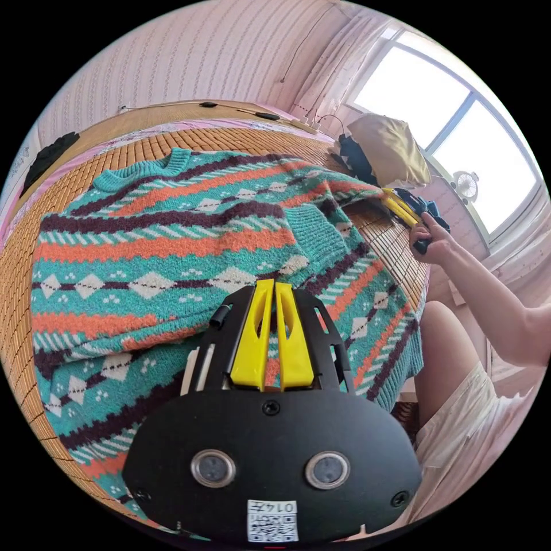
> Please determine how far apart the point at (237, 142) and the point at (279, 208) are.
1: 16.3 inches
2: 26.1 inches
1: 16.3 inches
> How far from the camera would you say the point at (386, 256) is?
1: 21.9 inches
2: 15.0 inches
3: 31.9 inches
2: 15.0 inches
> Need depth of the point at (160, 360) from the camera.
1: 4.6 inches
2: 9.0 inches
1: 4.6 inches
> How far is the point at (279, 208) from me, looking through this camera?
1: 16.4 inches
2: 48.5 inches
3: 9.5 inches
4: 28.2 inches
3: 9.5 inches
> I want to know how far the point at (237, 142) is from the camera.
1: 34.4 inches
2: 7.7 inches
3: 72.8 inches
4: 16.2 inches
4: 16.2 inches
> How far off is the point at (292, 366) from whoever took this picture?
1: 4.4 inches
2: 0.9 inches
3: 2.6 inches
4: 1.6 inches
3: 2.6 inches
